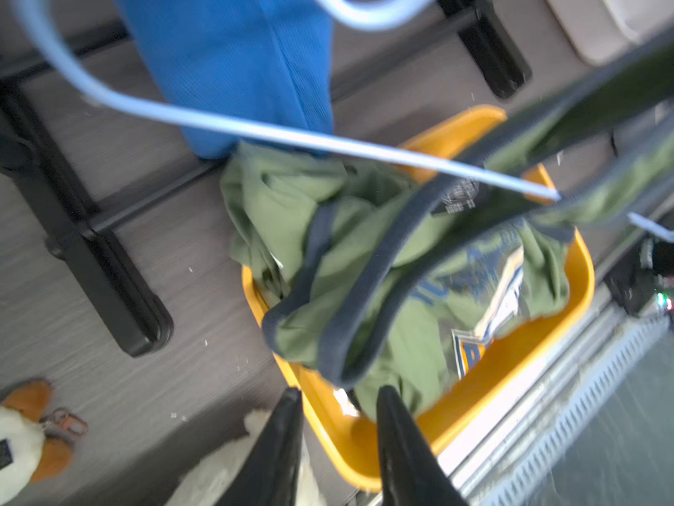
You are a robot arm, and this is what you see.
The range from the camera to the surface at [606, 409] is 39 centimeters.
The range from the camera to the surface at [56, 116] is 28 centimeters.
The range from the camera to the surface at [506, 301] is 26 centimeters.
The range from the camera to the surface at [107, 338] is 27 centimeters.
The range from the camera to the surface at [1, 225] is 26 centimeters.
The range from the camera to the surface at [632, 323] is 42 centimeters.
